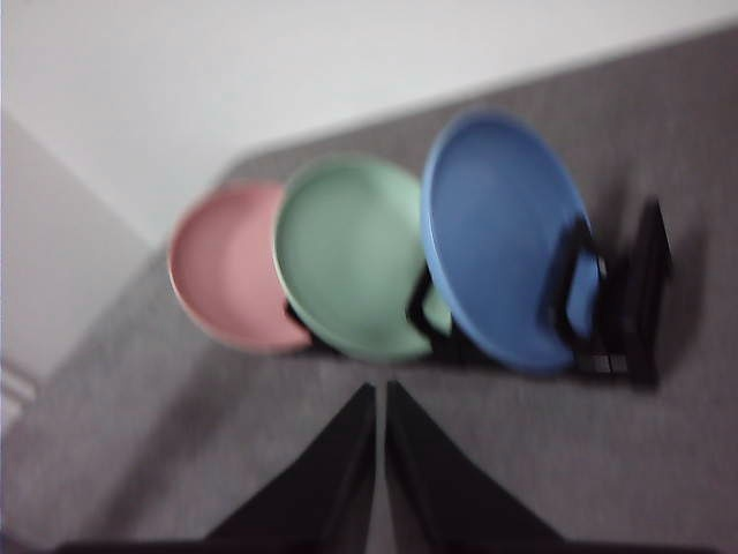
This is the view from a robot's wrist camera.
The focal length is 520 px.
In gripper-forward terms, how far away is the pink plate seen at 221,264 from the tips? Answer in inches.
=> 14.9 inches
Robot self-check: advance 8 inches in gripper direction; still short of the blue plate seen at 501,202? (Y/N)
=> Y
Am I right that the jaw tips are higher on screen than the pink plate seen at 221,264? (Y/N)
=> N
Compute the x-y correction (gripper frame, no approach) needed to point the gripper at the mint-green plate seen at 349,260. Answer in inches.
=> 1.0 inches to the left, then 3.4 inches down
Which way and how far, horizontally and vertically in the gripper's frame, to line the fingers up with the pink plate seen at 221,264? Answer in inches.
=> 6.1 inches to the left, then 4.1 inches down
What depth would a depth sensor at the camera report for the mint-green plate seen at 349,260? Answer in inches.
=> 18.5 inches
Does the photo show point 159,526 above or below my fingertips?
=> below
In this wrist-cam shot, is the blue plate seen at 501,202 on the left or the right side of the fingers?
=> right
